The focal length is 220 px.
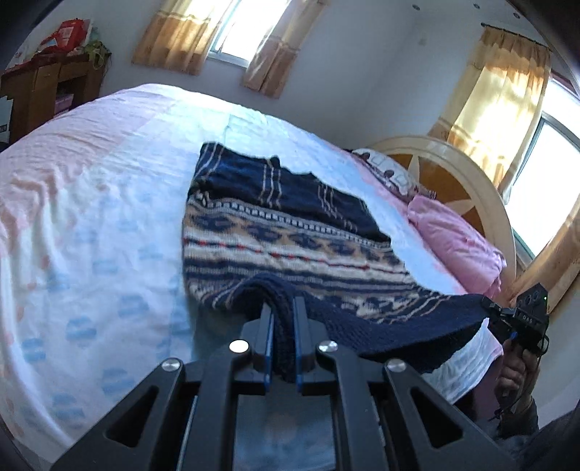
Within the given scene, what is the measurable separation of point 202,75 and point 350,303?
2315mm

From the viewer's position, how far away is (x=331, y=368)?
70 mm

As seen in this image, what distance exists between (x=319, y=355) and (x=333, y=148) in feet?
4.759

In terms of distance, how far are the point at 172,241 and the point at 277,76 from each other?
2.170 m

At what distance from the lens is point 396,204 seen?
38.24 inches

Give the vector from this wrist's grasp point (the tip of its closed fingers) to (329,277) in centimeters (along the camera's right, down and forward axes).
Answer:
(6.8, 0.8, 18.6)

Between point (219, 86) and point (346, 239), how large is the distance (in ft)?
6.984

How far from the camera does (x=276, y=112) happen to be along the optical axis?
1.980 metres

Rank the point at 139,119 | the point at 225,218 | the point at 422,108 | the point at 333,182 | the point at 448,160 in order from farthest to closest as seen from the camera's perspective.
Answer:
the point at 422,108, the point at 448,160, the point at 333,182, the point at 139,119, the point at 225,218

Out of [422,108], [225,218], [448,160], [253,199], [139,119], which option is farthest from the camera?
[422,108]

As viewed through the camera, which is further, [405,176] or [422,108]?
[422,108]

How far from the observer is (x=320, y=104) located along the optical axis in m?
1.993

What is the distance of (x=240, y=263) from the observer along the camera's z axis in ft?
0.857

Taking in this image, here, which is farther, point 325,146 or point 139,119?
point 325,146

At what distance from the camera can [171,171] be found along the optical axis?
357 millimetres

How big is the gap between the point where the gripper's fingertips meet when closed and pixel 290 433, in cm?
12.5

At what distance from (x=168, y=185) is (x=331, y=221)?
332mm

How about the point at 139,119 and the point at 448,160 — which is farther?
the point at 448,160

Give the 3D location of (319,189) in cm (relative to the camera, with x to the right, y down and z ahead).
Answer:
(9.1, -14.7, 53.6)

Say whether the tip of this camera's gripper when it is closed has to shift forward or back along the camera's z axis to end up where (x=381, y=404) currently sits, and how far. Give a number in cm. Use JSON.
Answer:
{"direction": "back", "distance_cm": 7.2}

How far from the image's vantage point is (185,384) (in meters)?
0.060

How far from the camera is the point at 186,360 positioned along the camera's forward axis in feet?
0.512

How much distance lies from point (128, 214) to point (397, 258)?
534 mm

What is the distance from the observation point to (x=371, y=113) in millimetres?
1956

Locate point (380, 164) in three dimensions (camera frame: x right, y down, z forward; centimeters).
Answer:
(63.5, -54.9, 127.7)

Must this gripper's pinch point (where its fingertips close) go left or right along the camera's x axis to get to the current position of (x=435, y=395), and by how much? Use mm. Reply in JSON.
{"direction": "right", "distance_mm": 51}

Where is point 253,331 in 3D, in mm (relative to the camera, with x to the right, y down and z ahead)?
(-13, 36, 91)
